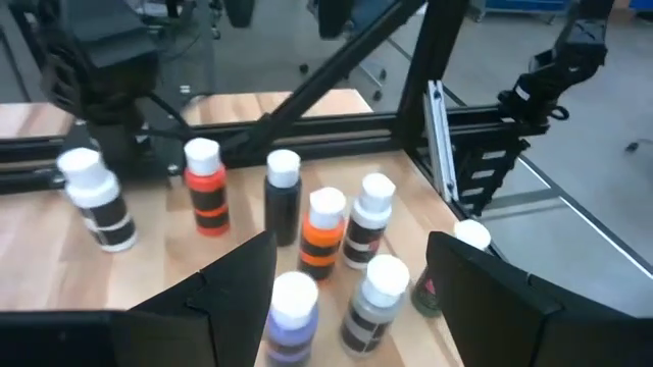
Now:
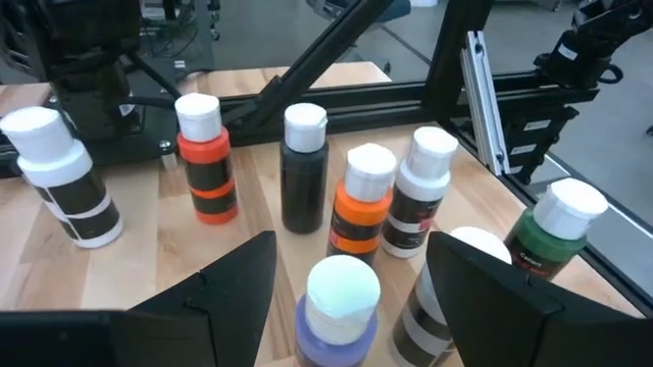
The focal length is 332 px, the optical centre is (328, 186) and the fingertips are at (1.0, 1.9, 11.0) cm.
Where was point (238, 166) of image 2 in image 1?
[231, 186]
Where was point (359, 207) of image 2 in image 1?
[319, 233]
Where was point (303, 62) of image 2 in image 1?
[289, 103]
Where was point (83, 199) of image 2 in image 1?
[110, 215]
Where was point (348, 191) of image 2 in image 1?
[311, 222]
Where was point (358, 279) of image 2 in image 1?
[303, 290]
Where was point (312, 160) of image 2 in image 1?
[288, 193]
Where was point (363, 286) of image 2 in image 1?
[306, 295]
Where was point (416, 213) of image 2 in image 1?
[366, 237]
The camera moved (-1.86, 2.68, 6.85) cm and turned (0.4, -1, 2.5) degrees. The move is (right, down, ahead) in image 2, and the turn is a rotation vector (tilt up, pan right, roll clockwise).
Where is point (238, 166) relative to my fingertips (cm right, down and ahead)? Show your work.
Match in image 1: (231, 186)
Lens distortion: small
With the camera's turn undone = (231, 186) rotated by (-0.4, 1, -2.5) degrees = (237, 192)
Parallax in y = 192 - 166 = 26 px
Pixels from centre = 192 - 186 = 6 px
Depth = (focal length * move down - pixels from centre * move ahead) / parallax = (332 * 2.68 - 6 * 6.85) / 26 = (889.76 - 41.1) / 26 = 848.66 / 26 = 32.6 cm
Right of the camera = (x - centre x) * depth / focal length = (238 - 328) * 32.6 / 332 = -8.8 cm
Down from the camera = (y - centre y) * depth / focal length = (166 - 186) * 32.6 / 332 = -2.0 cm
From the fingertips = (right, down, depth) - fingertips = (-8.8, -2.0, 32.6) - (1.0, 1.9, 11.0) = (-9.8, -3.9, 21.6) cm
Between the fingers? no
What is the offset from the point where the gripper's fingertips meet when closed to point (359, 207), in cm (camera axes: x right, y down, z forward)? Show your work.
Match in image 1: (319, 233)
Lens distortion: small
With the camera's turn undone = (319, 233) rotated by (-0.4, 1, -2.5) degrees = (327, 236)
Parallax in x = 327 - 359 = -32 px
Pixels from centre = 327 - 328 = -1 px
Depth = (focal length * move right - pixels from centre * move ahead) / parallax = (332 * (-1.86) - (-1) * 6.85) / (-32) = (-617.52 - (-6.85)) / (-32) = -610.67 / (-32) = 19.1 cm
Right of the camera = (x - centre x) * depth / focal length = (359 - 328) * 19.1 / 332 = 1.8 cm
Down from the camera = (y - centre y) * depth / focal length = (207 - 186) * 19.1 / 332 = 1.2 cm
From the fingertips = (right, down, depth) - fingertips = (1.8, 1.2, 19.1) - (1.0, 1.9, 11.0) = (0.8, -0.7, 8.1) cm
Between the fingers? no
